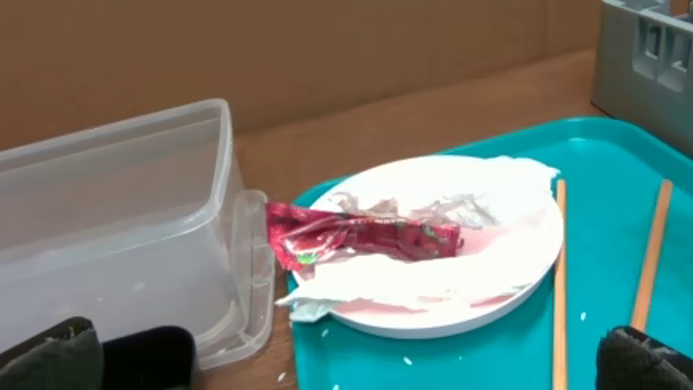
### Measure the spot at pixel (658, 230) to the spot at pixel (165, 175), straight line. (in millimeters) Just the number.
373

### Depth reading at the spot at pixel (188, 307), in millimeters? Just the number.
310

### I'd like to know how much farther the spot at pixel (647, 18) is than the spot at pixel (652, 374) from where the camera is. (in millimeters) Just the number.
319

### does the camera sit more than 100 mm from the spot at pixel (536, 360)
Yep

